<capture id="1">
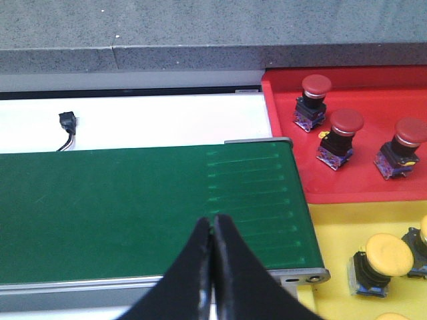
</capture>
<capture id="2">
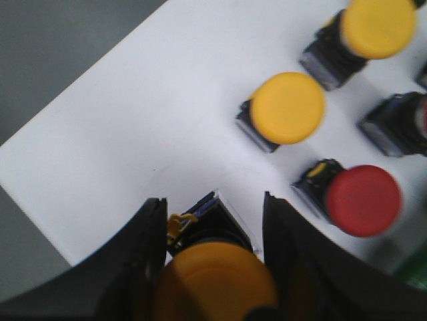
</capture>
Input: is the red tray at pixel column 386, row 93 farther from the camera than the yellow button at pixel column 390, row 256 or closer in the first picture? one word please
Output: farther
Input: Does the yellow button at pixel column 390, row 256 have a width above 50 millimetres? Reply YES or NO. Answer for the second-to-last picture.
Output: NO
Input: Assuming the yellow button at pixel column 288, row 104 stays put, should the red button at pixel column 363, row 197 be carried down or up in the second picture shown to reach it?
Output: up
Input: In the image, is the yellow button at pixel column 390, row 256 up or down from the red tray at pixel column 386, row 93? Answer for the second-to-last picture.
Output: down
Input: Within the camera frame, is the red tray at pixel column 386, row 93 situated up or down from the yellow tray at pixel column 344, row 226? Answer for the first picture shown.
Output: up
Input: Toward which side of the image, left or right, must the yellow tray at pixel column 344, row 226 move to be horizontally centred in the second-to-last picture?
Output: left
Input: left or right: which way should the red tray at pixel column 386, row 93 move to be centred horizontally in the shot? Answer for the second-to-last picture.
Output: left
